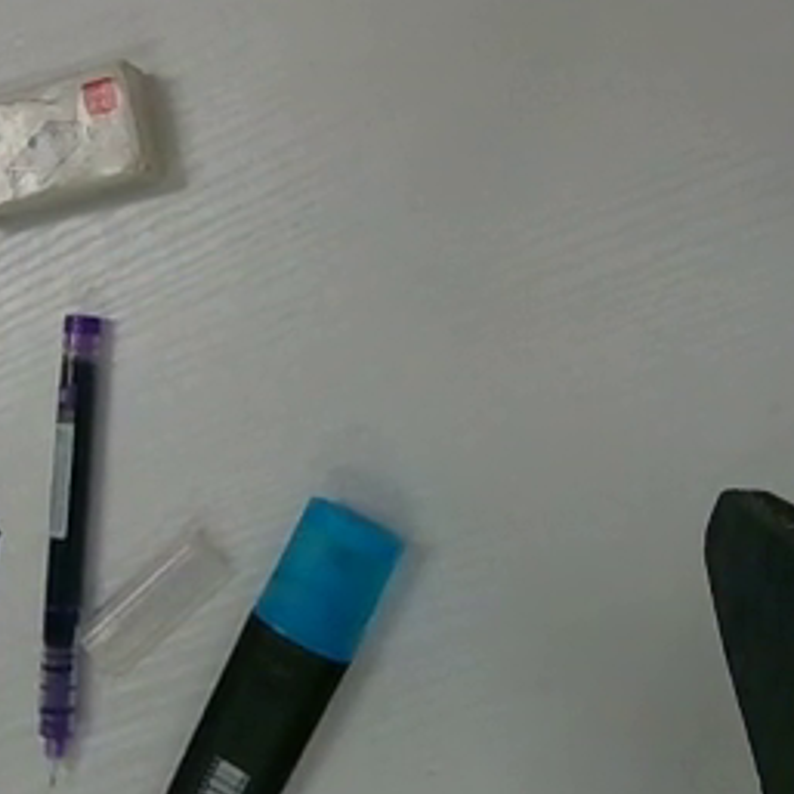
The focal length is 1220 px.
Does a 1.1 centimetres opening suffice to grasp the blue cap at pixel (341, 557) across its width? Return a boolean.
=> false
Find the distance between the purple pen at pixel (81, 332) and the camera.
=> 31.6 centimetres
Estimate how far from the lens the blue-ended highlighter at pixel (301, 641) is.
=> 29.0 centimetres
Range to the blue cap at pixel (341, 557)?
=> 29.1 centimetres
